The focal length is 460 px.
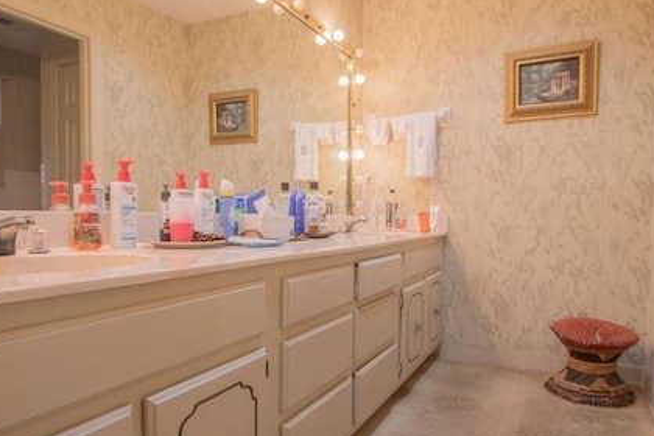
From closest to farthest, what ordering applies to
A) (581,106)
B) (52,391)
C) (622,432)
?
(52,391)
(622,432)
(581,106)

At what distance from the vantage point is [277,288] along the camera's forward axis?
1.10 metres

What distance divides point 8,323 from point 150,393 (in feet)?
0.91

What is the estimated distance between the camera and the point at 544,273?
241 cm

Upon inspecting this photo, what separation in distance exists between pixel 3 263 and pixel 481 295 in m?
2.21

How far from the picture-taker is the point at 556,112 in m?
2.37

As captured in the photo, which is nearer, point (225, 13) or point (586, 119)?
point (225, 13)

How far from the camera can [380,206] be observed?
2709mm

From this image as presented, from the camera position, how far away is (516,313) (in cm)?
246

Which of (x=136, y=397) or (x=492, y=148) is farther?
(x=492, y=148)

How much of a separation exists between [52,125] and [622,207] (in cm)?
239

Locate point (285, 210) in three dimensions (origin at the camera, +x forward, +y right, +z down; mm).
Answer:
(1925, -171, -26)

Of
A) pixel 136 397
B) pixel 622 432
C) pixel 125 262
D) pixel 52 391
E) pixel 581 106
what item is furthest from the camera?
pixel 581 106

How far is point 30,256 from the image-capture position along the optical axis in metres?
1.03

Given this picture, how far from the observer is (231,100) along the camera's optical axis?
1744 millimetres

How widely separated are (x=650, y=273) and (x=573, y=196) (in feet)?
1.62

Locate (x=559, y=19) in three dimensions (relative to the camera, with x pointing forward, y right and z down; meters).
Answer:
(2.38, 1.17, -0.99)

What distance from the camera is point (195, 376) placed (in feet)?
2.80

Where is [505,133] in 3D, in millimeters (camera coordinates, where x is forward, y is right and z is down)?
(2474, 941, -443)

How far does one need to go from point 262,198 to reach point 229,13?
2.29ft

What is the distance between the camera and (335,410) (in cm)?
137

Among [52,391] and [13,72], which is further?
[13,72]

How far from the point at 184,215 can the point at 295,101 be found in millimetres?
1032
